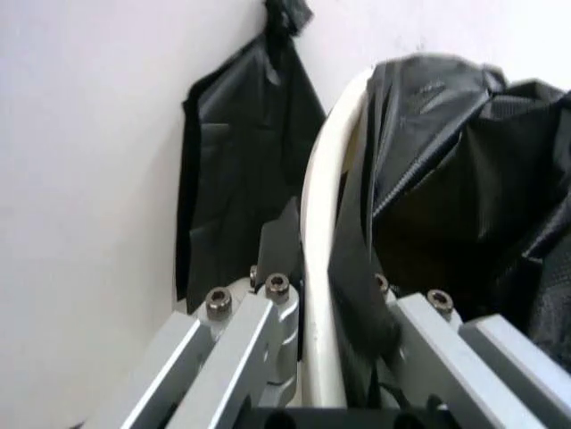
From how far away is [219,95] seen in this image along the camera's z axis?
0.419m

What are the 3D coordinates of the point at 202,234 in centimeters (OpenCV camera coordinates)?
(-12.8, 2.1, 45.9)

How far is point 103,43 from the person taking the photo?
34.9 centimetres

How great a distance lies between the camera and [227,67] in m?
0.447

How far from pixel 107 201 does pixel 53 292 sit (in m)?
0.112

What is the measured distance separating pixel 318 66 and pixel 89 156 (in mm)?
419

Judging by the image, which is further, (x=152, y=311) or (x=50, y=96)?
(x=152, y=311)

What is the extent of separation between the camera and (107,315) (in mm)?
435

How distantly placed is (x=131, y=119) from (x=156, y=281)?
198 millimetres

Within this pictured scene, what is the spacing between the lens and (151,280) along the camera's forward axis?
46.7 cm

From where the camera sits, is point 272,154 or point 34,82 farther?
point 272,154

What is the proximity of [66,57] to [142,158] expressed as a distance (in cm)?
12.1

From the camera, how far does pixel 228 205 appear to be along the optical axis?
19.00 inches

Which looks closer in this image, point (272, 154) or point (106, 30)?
point (106, 30)

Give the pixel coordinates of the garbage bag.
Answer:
(446, 133)

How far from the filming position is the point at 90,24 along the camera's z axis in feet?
1.103

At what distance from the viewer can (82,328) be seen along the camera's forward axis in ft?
1.365

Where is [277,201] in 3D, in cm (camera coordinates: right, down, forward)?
(-1.2, -2.2, 54.9)
